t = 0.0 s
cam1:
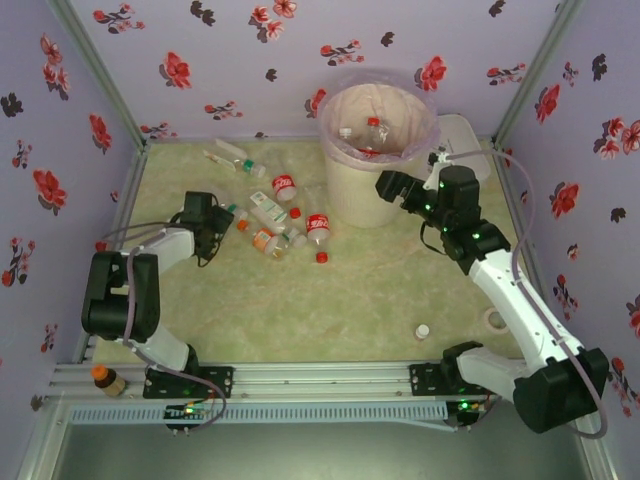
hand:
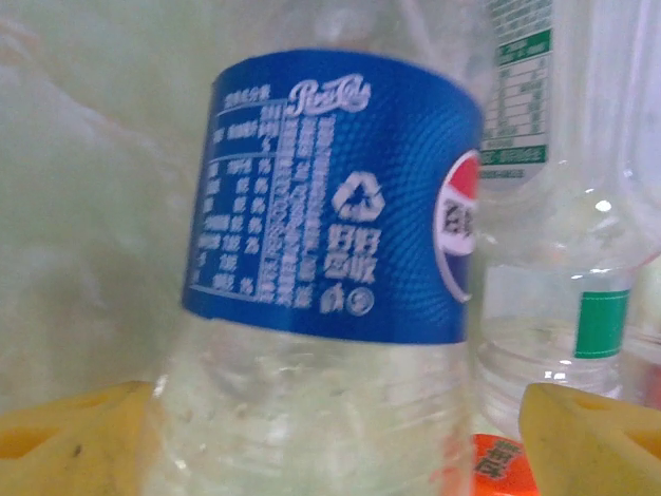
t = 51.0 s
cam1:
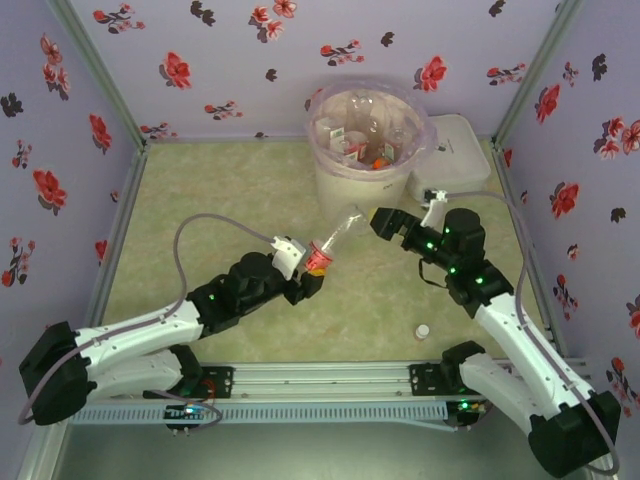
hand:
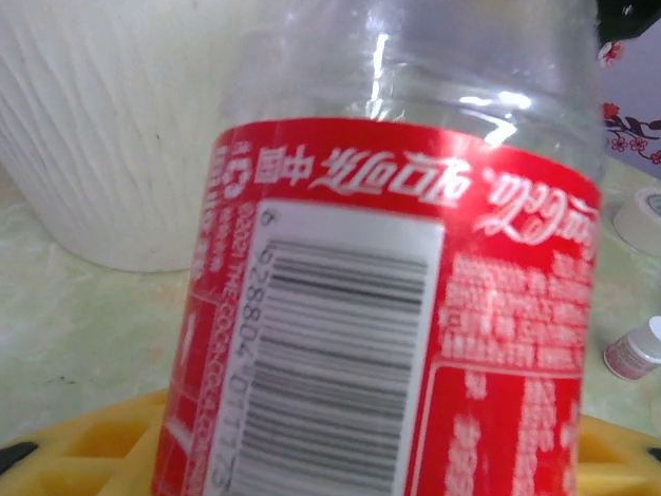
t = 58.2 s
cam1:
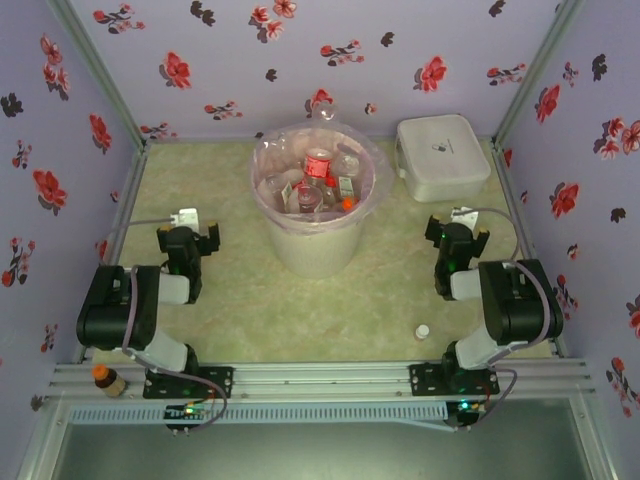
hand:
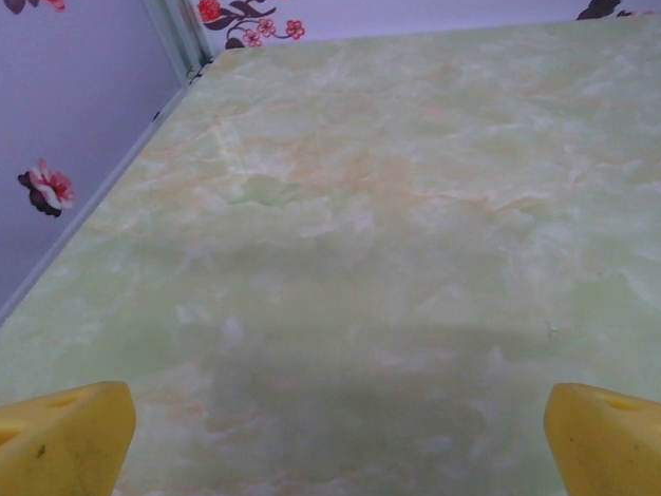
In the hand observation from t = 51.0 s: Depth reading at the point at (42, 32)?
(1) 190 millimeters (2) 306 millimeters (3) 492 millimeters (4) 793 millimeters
1

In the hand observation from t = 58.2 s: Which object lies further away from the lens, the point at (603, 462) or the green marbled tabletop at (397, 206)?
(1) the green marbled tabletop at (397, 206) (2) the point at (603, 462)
1

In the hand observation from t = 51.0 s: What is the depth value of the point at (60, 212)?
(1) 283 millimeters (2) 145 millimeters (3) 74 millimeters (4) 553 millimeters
1

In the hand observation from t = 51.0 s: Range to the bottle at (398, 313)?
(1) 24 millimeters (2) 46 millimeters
2

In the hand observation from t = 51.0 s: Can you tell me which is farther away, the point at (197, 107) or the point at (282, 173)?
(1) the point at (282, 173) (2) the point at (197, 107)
2

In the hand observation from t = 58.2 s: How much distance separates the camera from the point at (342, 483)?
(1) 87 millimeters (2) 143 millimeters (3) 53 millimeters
2

